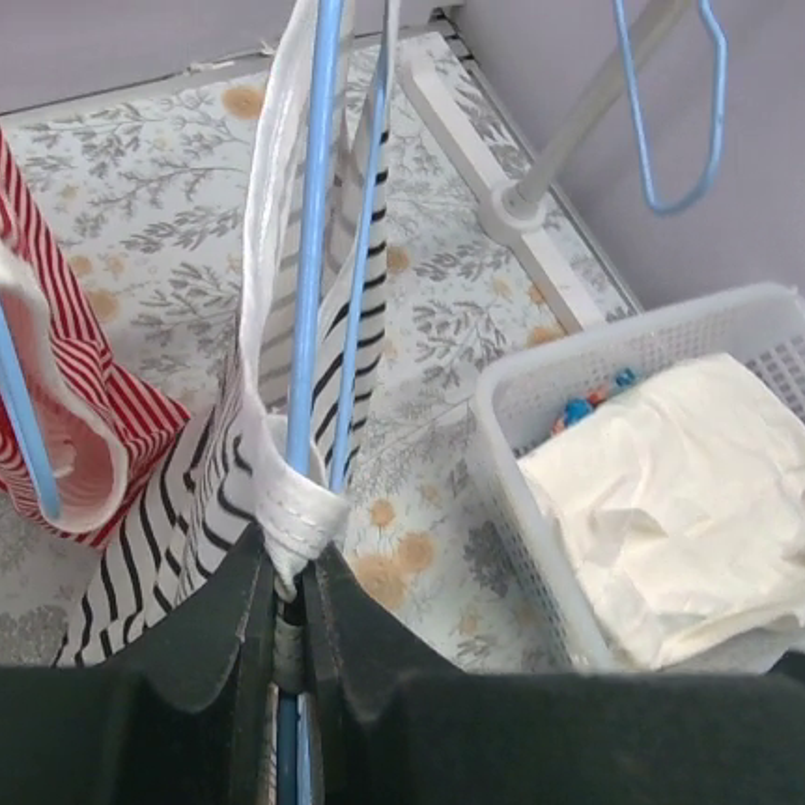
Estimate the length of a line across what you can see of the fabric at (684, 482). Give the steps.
Actual size ≈ 20.7 cm
Edges: (636, 387), (759, 626)
Size in pixels = √((759 - 636)² + (626 - 387)²) = 269 px
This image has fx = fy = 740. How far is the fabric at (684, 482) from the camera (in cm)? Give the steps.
Depth = focal length × actual size / size in pixels = 740 × 20.7 / 269 = 56.9 cm
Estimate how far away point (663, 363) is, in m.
0.624
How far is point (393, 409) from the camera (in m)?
0.601
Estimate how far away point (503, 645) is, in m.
0.555
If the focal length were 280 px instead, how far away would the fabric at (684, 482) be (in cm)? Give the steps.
Depth = focal length × actual size / size in pixels = 280 × 20.7 / 269 = 21.5 cm
